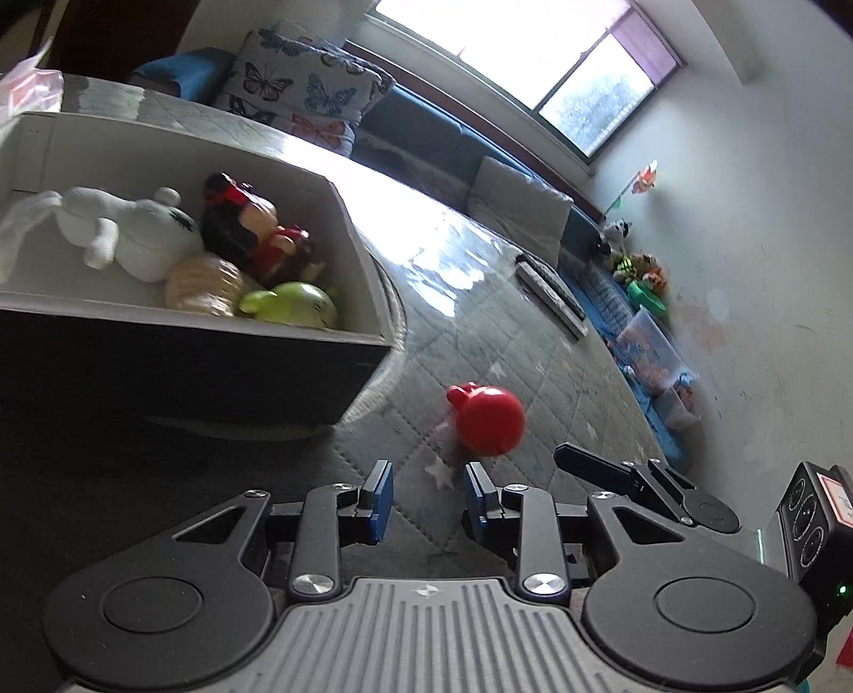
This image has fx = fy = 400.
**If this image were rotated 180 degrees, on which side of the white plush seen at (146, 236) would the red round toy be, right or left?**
Left

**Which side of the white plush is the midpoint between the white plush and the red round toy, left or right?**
Right

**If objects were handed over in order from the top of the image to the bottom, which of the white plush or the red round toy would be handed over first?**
The white plush

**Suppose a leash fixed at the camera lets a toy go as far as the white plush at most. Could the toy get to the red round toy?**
No

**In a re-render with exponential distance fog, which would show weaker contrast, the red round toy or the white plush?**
The red round toy

